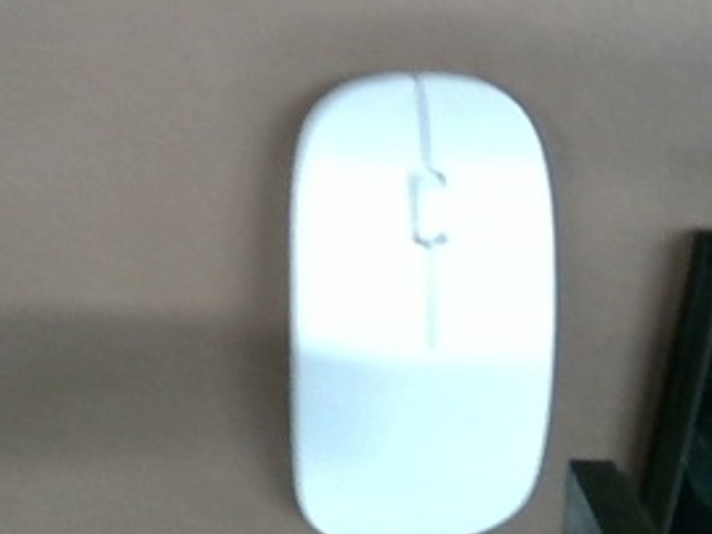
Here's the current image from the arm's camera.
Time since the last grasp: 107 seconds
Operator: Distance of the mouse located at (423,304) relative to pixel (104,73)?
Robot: About 8.5 cm apart.
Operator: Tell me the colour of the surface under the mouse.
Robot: The surface is a brownish grey.
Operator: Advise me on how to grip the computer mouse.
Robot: Gently, by its two long sides
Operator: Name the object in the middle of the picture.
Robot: A computer mouse
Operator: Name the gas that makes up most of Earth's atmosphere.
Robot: Nitrogen
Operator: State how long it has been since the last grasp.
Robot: 107 seconds
